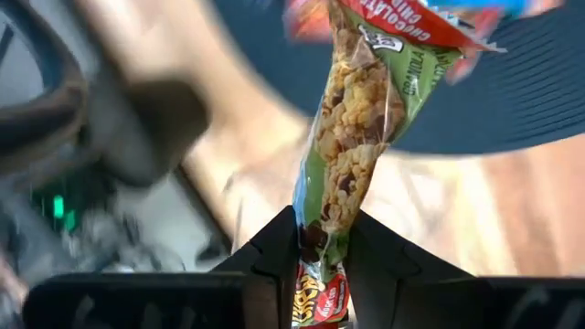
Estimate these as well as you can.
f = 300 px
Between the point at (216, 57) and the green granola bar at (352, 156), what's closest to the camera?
The green granola bar at (352, 156).
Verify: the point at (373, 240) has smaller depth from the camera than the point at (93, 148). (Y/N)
Y.
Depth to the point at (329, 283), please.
It's 86 millimetres away.
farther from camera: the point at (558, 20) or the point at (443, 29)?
The point at (558, 20) is farther.
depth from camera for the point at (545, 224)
226 millimetres, roughly.
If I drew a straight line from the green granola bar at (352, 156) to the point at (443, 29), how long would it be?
37 millimetres or so.
